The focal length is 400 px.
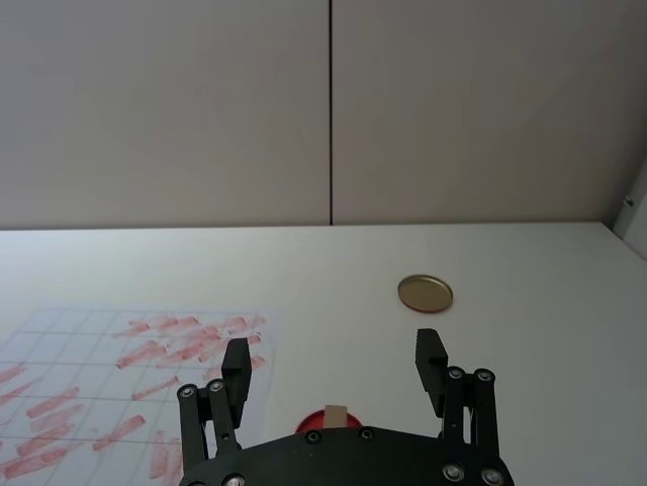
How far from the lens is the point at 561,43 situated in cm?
50.5

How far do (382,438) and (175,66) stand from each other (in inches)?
21.06

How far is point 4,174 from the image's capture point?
57.4cm

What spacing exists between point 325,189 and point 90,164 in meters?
0.342

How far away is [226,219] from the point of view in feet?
2.031

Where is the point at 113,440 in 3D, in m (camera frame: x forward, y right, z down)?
(0.336, -0.181, 0.169)

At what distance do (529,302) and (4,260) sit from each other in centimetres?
69.5

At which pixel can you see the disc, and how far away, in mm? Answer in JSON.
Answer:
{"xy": [425, 292], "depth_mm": 495}

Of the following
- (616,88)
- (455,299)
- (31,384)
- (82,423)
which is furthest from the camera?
(616,88)

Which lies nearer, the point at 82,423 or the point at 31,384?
the point at 82,423

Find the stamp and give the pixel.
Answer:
(336, 415)

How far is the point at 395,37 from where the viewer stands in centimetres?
50.1

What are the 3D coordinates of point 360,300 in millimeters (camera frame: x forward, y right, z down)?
(486, 42, 70)

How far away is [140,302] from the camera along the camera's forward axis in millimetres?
477

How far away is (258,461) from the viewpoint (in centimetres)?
10.3

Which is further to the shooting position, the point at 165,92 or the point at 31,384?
the point at 165,92

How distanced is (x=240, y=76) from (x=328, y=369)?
1.257 ft

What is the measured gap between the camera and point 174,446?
0.334m

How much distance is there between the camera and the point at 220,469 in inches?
3.98
